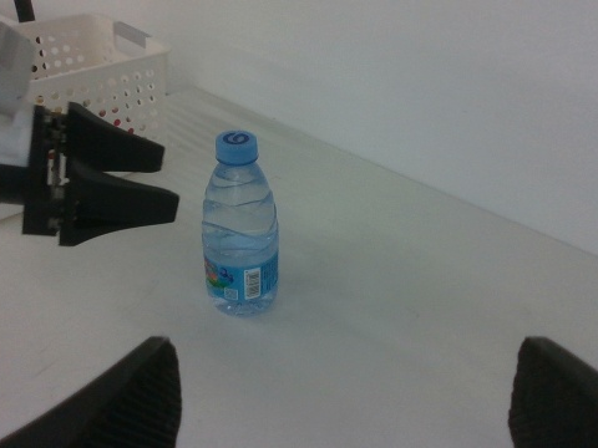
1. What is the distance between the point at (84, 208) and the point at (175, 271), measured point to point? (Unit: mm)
Straight line: 217mm.
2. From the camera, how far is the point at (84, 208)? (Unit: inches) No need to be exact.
The depth is 14in.
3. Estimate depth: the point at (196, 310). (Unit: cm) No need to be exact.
Looks like 52cm.
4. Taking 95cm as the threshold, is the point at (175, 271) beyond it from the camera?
no
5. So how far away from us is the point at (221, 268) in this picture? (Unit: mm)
Close to 465mm.
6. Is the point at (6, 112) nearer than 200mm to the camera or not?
no
